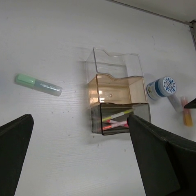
To line up with the pale green marker near (38, 84), the gripper must shift left.
